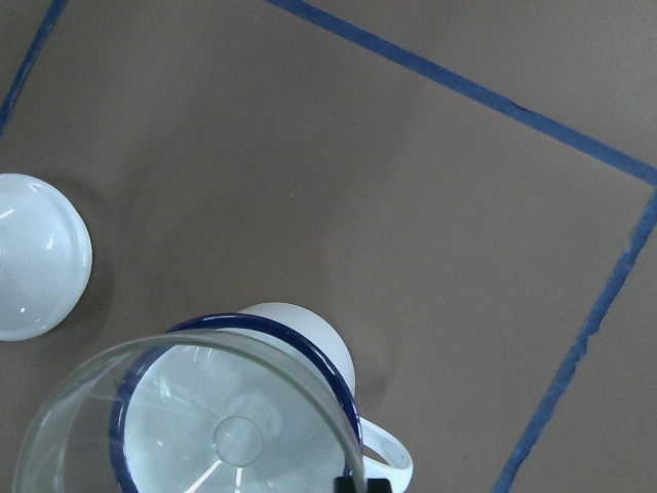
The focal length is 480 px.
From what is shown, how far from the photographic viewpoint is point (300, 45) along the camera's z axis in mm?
300

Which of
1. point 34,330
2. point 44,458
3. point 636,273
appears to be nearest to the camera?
point 44,458

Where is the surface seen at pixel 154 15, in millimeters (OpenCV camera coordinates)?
(-113, -151, 308)

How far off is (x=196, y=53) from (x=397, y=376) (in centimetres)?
24.0

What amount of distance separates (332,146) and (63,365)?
22.8 cm

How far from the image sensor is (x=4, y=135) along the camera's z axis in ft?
1.04

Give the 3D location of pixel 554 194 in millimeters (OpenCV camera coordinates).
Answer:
(136, -33, 287)

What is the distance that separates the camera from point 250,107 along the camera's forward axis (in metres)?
0.30

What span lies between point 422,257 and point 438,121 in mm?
84

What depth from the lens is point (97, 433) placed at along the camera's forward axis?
19.7 centimetres

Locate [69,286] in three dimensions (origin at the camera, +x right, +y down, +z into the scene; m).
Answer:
(-0.167, 0.024, 0.307)

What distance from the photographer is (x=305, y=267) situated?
30.0 centimetres

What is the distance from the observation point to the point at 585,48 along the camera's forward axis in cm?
28.5

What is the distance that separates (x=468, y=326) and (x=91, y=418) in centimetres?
20.8

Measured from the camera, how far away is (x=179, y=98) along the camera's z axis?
1.006 feet

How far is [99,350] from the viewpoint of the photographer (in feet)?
1.03

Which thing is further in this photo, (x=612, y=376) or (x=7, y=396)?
(x=7, y=396)

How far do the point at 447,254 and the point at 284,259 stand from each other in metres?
0.10

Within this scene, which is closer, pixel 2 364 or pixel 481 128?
pixel 481 128

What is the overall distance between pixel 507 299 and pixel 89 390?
0.750 feet

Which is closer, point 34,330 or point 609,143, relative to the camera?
point 609,143

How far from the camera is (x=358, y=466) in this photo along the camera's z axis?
0.17m

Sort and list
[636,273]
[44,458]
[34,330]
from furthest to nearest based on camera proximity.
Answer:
[34,330], [636,273], [44,458]
